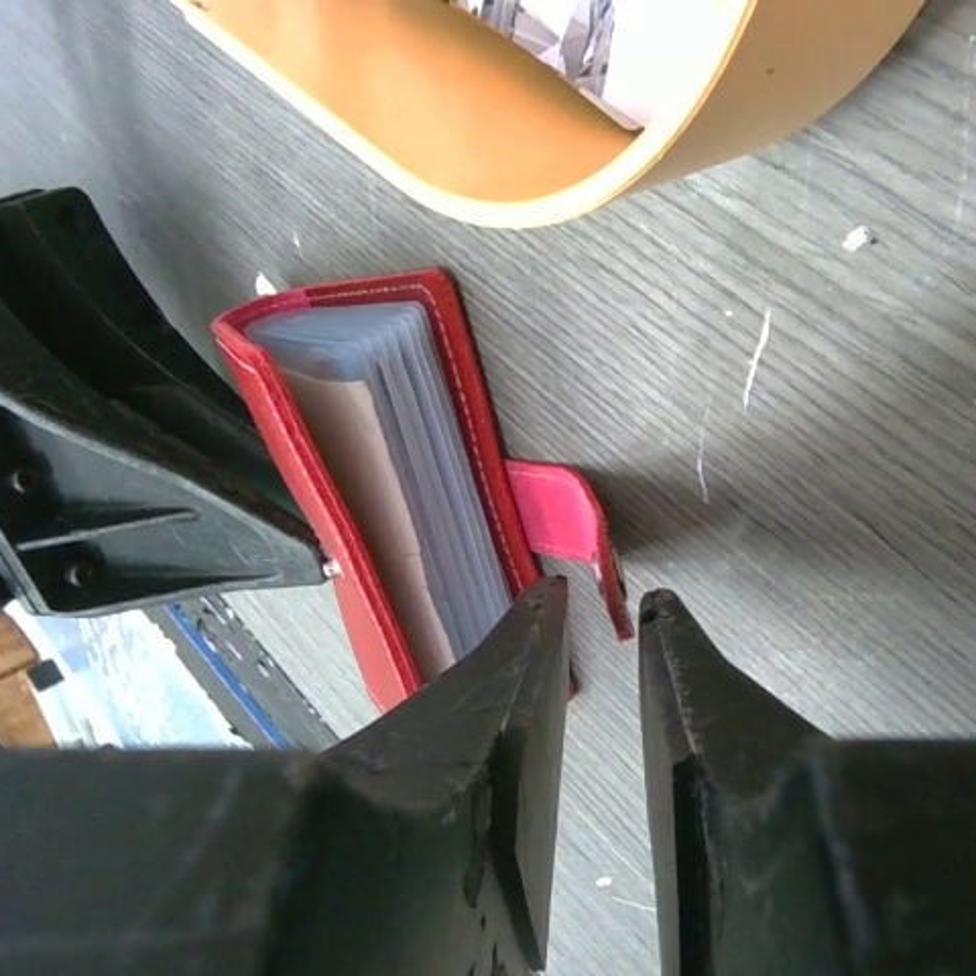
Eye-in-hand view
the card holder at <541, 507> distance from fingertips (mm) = 40
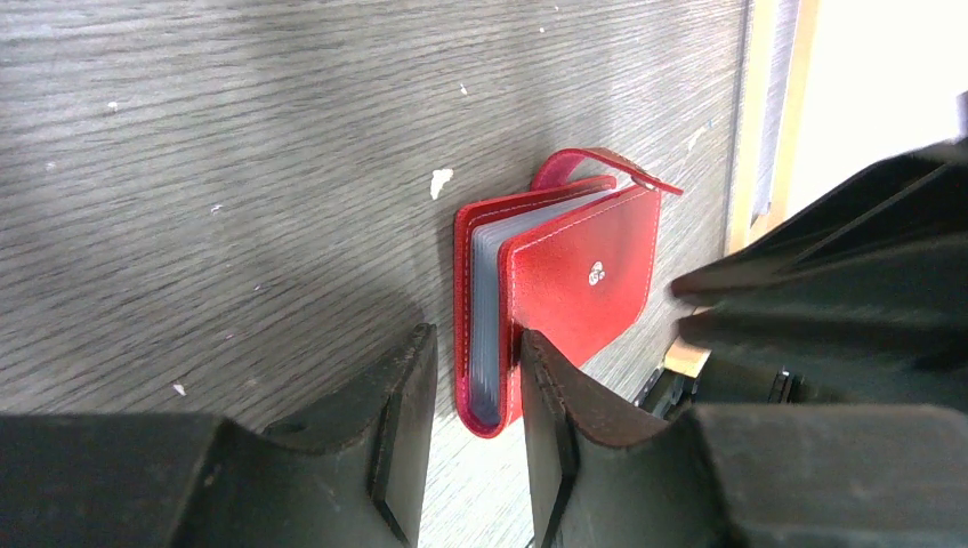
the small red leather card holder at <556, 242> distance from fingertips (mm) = 38
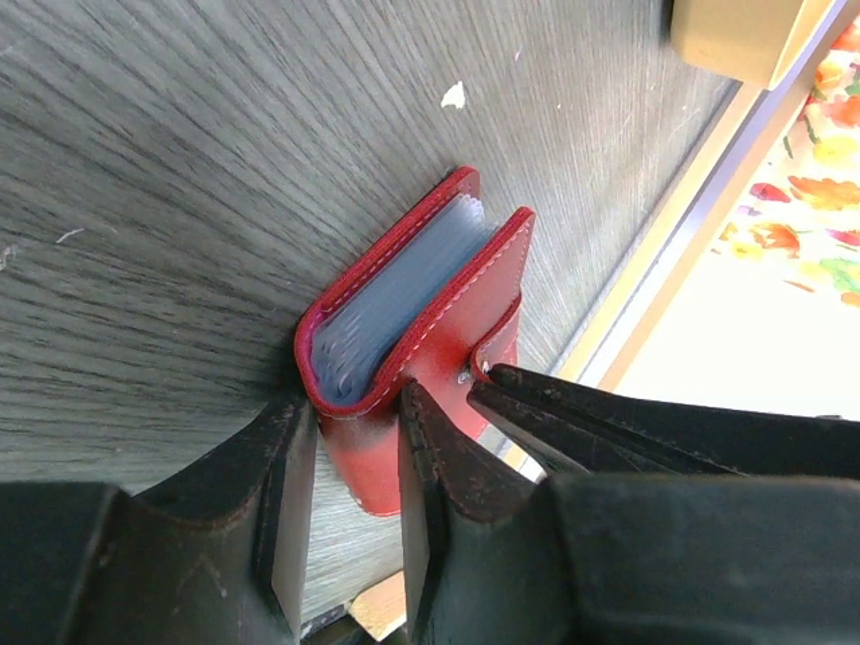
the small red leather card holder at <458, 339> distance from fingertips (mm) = 31
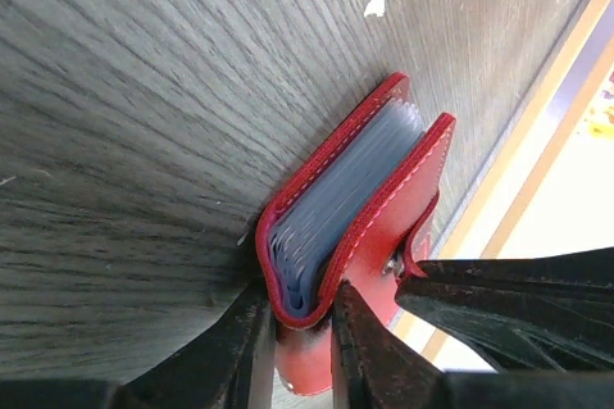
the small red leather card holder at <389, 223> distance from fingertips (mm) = 31
